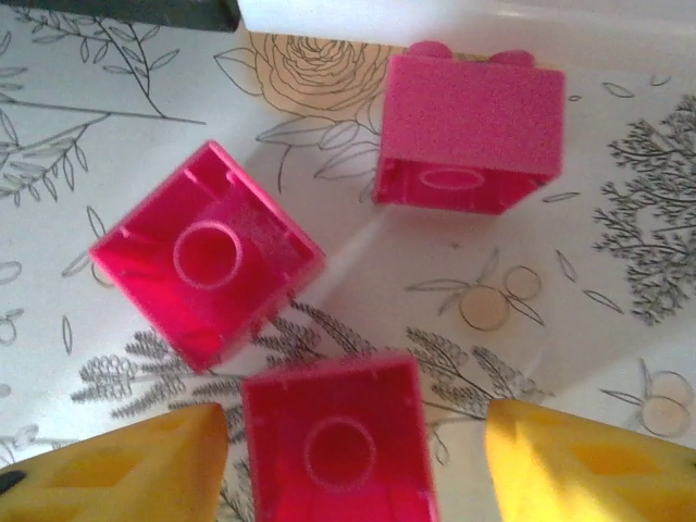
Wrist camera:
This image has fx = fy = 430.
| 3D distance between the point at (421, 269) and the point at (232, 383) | 5.2 cm |
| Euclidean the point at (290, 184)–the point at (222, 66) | 3.6 cm |
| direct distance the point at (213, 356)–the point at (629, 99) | 11.5 cm |
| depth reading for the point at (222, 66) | 10.7 cm |
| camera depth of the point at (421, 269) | 10.1 cm |
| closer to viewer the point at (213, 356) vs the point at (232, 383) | the point at (213, 356) |
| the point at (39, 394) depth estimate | 9.8 cm |
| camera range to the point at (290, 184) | 10.4 cm |
